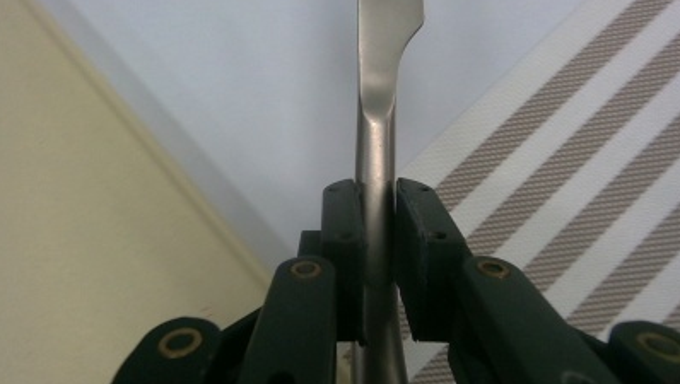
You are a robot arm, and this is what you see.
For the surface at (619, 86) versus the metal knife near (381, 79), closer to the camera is the metal knife near (381, 79).
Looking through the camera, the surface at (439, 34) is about 16 centimeters away.
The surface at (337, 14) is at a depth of 17 centimeters.
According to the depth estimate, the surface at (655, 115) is 15 centimeters from the camera.
